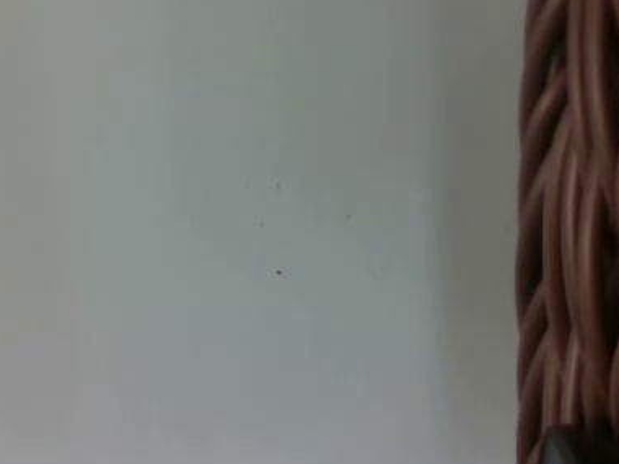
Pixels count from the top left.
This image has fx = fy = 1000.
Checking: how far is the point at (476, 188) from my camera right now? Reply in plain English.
From where the picture was taken, the point at (476, 188) is about 32.1 centimetres away.
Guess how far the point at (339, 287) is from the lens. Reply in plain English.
Looking through the camera, the point at (339, 287) is about 30.6 centimetres away.
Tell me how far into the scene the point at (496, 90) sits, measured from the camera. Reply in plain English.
The estimated depth of the point at (496, 90) from the camera is 32.1 centimetres.
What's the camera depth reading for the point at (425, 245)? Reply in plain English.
The depth of the point at (425, 245) is 31.7 centimetres.
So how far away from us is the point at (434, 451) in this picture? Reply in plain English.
Relative to the camera, the point at (434, 451) sits at a depth of 32.5 centimetres.
